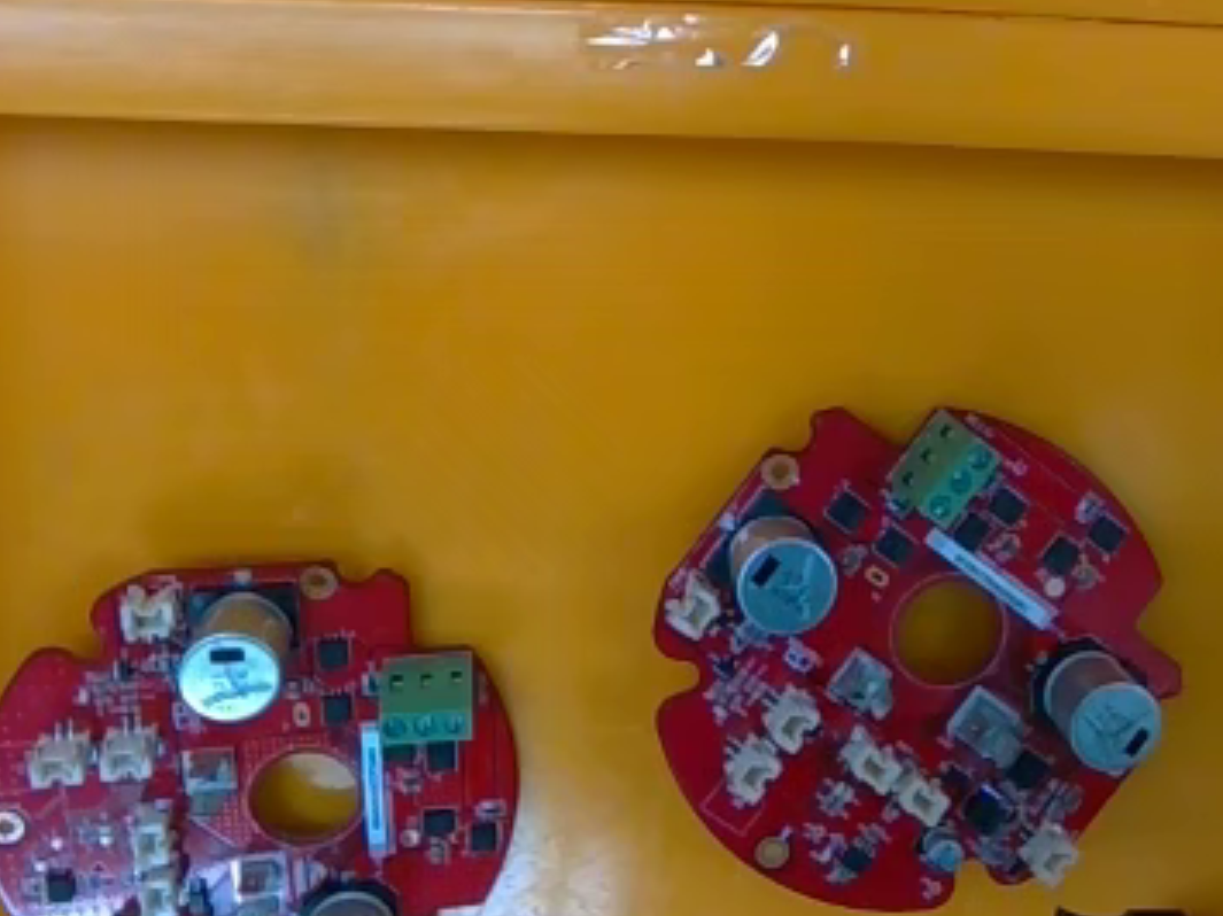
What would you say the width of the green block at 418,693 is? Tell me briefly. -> 1.6 cm or so.
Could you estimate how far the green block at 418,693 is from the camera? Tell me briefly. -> About 23.3 cm from the camera.
